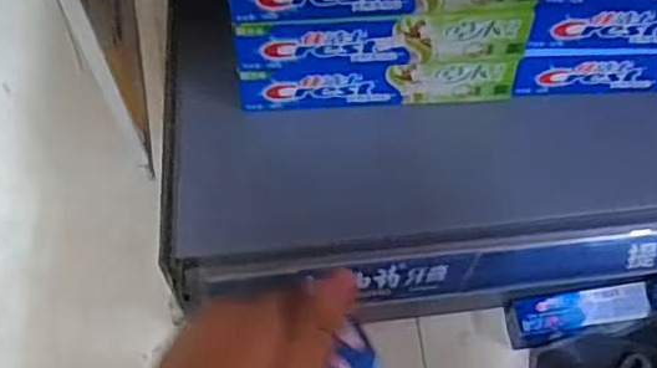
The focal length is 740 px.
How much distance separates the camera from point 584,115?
638 mm

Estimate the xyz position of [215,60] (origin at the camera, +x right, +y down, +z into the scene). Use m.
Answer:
(-0.092, -0.102, 0.615)

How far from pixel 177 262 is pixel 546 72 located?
1.027ft

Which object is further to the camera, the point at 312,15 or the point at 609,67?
the point at 609,67

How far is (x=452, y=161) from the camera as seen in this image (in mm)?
618

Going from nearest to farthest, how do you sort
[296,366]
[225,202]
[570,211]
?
[296,366]
[225,202]
[570,211]

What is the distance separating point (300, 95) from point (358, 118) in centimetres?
6.8

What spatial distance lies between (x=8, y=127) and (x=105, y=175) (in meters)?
0.157

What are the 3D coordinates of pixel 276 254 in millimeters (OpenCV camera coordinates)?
(-37, 51, 549)

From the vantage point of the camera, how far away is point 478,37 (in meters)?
0.532

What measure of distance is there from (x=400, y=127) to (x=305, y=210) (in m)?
0.110

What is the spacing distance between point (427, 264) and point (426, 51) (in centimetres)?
15.6

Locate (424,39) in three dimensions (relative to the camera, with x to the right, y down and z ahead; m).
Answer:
(0.070, -0.105, 0.527)

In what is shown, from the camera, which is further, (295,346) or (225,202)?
(225,202)

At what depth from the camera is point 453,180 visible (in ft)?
2.018

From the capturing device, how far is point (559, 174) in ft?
2.085

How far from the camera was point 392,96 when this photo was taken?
0.581 meters

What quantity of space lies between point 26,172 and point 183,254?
0.314m

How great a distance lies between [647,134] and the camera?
63.9 cm

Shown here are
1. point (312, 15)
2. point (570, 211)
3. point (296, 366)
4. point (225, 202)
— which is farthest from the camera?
point (570, 211)

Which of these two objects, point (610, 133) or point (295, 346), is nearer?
point (295, 346)

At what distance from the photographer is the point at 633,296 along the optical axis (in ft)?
2.132

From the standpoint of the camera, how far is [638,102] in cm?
64.0
